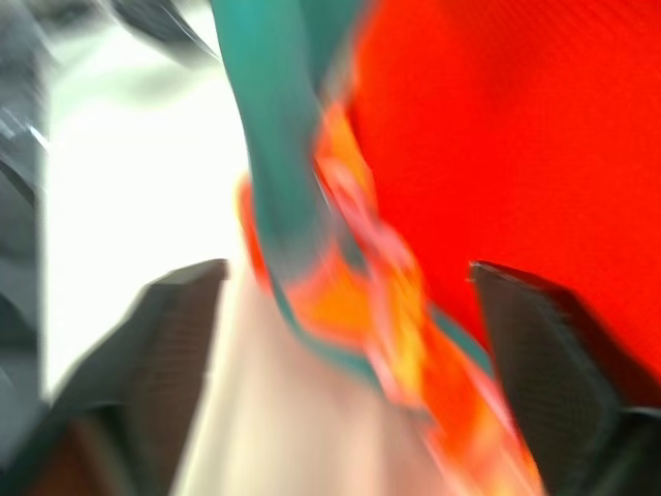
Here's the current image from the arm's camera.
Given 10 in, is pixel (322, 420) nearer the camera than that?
yes
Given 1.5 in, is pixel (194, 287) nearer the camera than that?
no
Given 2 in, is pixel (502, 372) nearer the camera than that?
no
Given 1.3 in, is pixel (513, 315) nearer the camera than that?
no
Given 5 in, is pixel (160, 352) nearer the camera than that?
yes
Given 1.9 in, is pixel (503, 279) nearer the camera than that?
no
